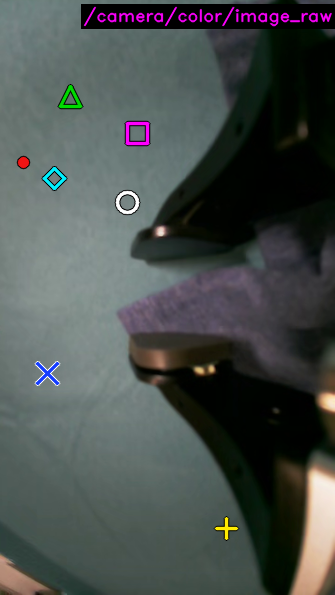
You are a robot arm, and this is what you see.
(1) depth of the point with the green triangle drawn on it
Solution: approximately 3.9 inches
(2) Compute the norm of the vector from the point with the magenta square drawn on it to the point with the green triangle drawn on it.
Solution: approximately 1.1 inches
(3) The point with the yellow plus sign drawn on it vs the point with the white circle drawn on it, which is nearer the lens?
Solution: the point with the white circle drawn on it
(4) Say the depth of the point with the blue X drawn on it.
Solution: approximately 6.9 inches
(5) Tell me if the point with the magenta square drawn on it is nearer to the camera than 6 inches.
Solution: yes
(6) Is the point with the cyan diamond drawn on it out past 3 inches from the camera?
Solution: yes
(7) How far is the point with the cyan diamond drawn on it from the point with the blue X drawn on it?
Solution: approximately 5.0 inches
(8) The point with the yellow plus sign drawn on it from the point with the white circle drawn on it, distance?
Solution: approximately 12.5 inches
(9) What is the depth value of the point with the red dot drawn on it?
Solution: approximately 4.4 inches
